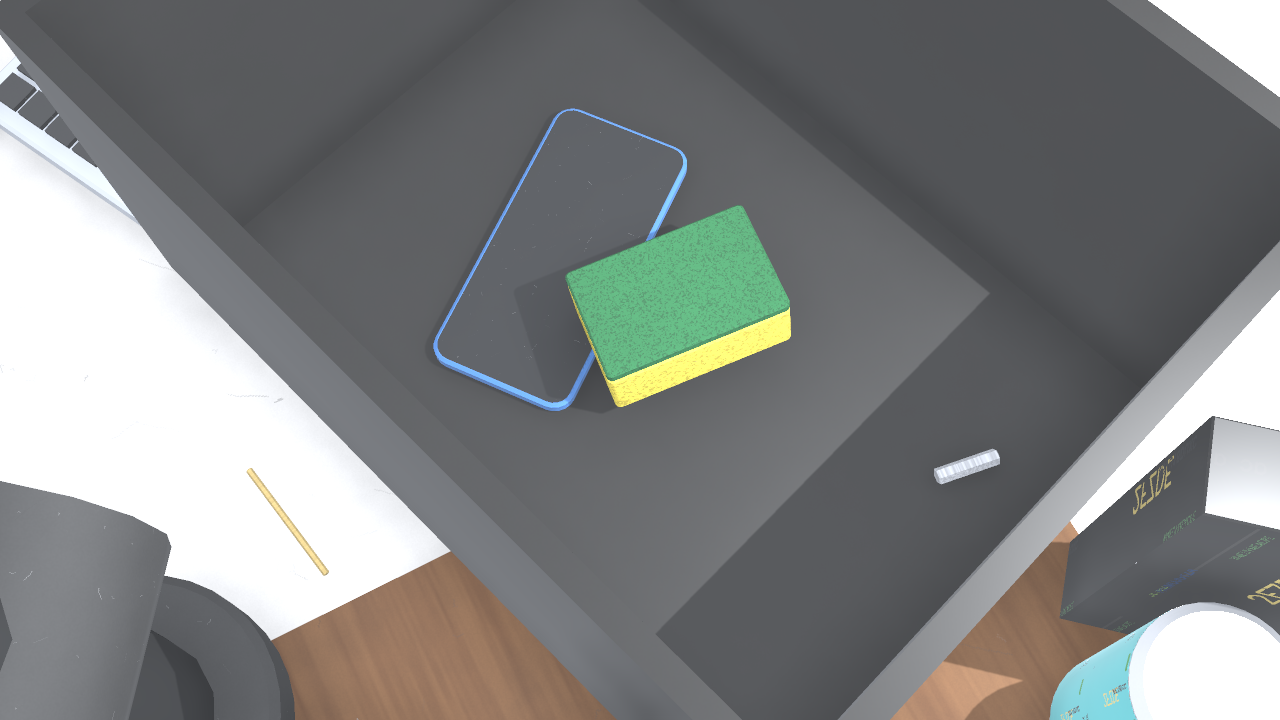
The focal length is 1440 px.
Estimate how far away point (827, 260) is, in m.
0.726
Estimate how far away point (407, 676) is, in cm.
65.5
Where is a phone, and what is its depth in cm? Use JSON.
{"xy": [547, 236], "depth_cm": 72.2}
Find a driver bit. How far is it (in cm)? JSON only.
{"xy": [287, 522], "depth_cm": 68.1}
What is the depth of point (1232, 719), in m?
0.527
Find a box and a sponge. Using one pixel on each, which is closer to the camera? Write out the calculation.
Box: at (1185, 535), depth ≈ 51.5 cm
Sponge: at (680, 305), depth ≈ 66.0 cm
Compare the depths: 51.5 < 66.0
Answer: box
